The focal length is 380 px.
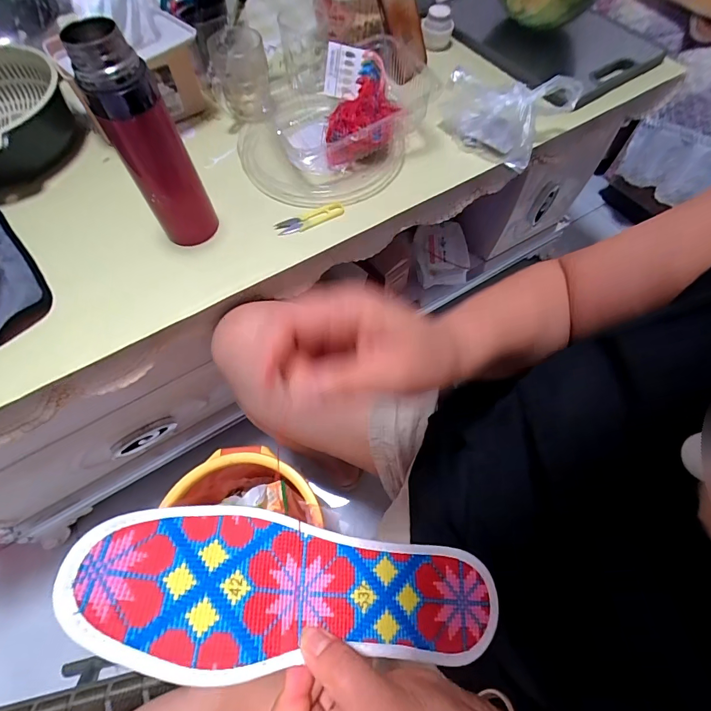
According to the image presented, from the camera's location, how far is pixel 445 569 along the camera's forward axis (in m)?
0.260

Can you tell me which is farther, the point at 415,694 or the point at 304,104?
the point at 304,104

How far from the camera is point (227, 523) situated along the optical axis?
0.764 ft

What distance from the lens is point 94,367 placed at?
43.4 centimetres

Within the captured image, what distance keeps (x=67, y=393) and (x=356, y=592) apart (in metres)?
0.404

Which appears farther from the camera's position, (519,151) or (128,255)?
(519,151)

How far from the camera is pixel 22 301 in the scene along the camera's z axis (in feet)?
1.413

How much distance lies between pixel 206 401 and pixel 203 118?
0.467 meters

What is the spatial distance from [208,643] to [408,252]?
2.293 feet

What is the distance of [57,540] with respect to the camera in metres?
0.778

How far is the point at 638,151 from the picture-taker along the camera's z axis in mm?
1006

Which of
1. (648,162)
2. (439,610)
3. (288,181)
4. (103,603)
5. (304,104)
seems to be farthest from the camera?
(648,162)

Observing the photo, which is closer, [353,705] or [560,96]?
[353,705]

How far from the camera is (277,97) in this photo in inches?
22.85

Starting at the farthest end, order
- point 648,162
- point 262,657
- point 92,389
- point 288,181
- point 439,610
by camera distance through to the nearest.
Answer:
point 648,162 → point 288,181 → point 92,389 → point 439,610 → point 262,657

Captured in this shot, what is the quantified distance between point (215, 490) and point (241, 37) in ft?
2.334

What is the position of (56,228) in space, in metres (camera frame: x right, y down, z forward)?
(-0.394, -0.167, 0.502)

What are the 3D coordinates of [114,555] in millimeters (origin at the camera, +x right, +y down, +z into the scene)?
(-121, 100, 192)

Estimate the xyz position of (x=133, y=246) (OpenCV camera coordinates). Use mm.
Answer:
(-275, -134, 473)

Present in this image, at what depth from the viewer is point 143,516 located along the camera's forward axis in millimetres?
210

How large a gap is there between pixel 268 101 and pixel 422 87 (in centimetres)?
23.8

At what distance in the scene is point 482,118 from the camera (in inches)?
21.61

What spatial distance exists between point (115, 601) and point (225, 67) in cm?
63.8
